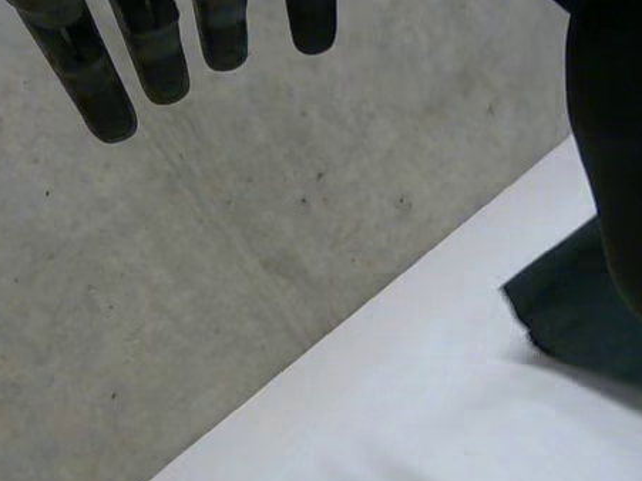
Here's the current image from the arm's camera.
What depth does the camera see point 427,41 at? Reply in plain English.
Answer: It's 76.7 centimeters away.
Checking: how far is point 251,436 from my camera right now? Reply in plain English.
Answer: The camera is 55.3 centimeters from point 251,436.
Determine whether point 29,53 is positioned at a distance of less than 40 centimeters from the camera.
Answer: no
Could you check if point 201,158 is closer to the camera than 30 centimeters?
Answer: no
